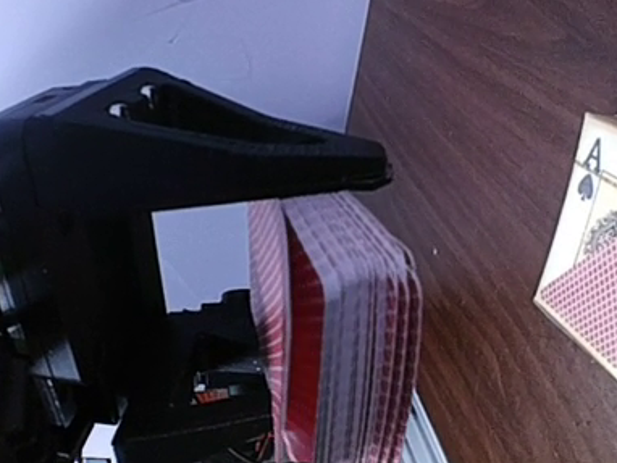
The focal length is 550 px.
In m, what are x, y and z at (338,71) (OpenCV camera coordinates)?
(0.032, -0.163, 0.546)

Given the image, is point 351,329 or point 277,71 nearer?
point 351,329

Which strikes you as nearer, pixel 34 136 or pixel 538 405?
pixel 34 136

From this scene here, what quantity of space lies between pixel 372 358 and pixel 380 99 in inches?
15.23

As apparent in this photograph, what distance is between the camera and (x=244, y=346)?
6.89 inches

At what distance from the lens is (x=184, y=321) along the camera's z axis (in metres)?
0.186

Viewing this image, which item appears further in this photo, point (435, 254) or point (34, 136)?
point (435, 254)

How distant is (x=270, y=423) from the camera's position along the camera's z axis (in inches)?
5.78

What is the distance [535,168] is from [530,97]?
1.48 inches

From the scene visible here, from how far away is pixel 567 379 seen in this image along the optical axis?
0.806 feet

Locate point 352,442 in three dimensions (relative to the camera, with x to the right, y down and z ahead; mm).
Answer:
(9, 41, 102)

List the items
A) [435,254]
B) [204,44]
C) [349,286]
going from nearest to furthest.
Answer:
[349,286] → [435,254] → [204,44]

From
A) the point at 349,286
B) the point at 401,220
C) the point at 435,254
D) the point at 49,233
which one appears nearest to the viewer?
the point at 349,286

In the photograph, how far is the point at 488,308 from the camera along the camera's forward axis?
315 millimetres

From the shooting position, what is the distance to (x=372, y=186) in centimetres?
12.7

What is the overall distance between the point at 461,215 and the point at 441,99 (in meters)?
0.081

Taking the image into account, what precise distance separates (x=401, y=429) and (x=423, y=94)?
0.318 metres

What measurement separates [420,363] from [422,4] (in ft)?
0.871

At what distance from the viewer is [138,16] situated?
477 mm

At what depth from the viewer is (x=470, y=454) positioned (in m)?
0.328

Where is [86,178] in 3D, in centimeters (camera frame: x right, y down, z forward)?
(-4.7, -1.1, 10.9)

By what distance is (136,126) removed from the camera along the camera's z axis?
0.362 feet

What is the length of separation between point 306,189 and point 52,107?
0.198 feet
